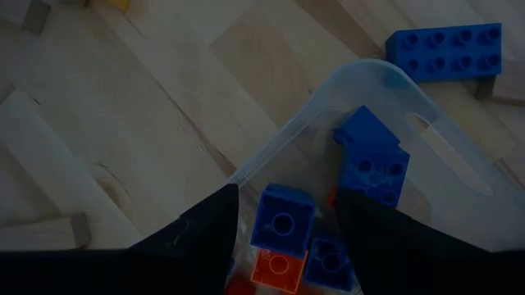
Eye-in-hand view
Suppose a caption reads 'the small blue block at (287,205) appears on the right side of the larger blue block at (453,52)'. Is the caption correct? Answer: No
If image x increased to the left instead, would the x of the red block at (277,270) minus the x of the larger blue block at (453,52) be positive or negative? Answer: Positive
